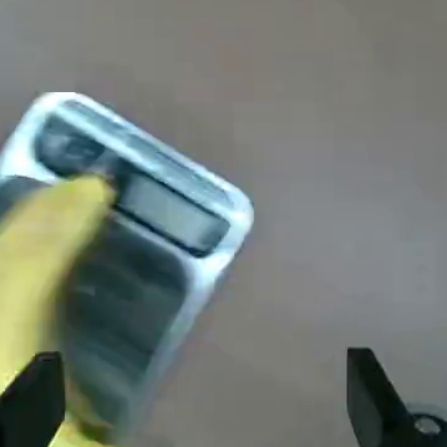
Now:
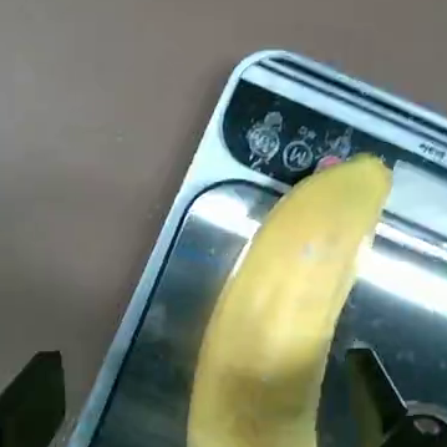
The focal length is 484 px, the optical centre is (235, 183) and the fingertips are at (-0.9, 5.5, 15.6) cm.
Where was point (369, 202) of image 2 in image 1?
[92, 203]
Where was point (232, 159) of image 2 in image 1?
[34, 160]
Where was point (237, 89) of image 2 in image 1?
[46, 116]
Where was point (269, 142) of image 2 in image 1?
[61, 152]
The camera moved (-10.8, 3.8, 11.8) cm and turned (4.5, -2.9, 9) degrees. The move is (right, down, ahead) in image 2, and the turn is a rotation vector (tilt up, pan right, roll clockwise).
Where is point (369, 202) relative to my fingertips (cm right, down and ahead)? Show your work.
Match in image 1: (92, 203)
Lens distortion: small
With the camera's turn undone = (92, 203) rotated by (-4.5, 2.9, -9) degrees = (125, 261)
Shift in x = 125 − 369 = -244 px
Pixels from centre = 125 − 235 = -110 px
Depth = (focal length × move right − pixels from centre × move ahead) ÷ shift = (484 × (-10.8) − (-110) × 11.8) ÷ (-244) = (-5227.2 − (-1298)) ÷ (-244) = -3929.2 ÷ (-244) = 16.1 cm
Right of the camera = (x − centre x) × depth ÷ focal length = (369 − 235) × 16.1 ÷ 484 = 4.5 cm
Down from the camera = (y − centre y) × depth ÷ focal length = (202 − 183) × 16.1 ÷ 484 = 0.6 cm
Offset = (right, down, depth) − fingertips = (4.5, 0.6, 16.1) − (-0.9, 5.5, 15.6) = (5.4, -4.9, 0.5) cm
Between the fingers? no
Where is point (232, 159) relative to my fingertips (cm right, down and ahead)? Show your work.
Match in image 1: (34, 160)
Lens distortion: small
With the camera's turn undone = (34, 160) rotated by (-4.5, 2.9, -9) degrees = (64, 227)
Shift in x = 64 − 232 = -168 px
Pixels from centre = 64 − 235 = -171 px
Depth = (focal length × move right − pixels from centre × move ahead) ÷ shift = (484 × (-10.8) − (-171) × 11.8) ÷ (-168) = (-5227.2 − (-2017.8)) ÷ (-168) = -3209.4 ÷ (-168) = 19.1 cm
Right of the camera = (x − centre x) × depth ÷ focal length = (232 − 235) × 19.1 ÷ 484 = -0.1 cm
Down from the camera = (y − centre y) × depth ÷ focal length = (159 − 183) × 19.1 ÷ 484 = -0.9 cm
Offset = (right, down, depth) − fingertips = (-0.1, -0.9, 19.1) − (-0.9, 5.5, 15.6) = (0.8, -6.4, 3.5) cm
Between the fingers? no
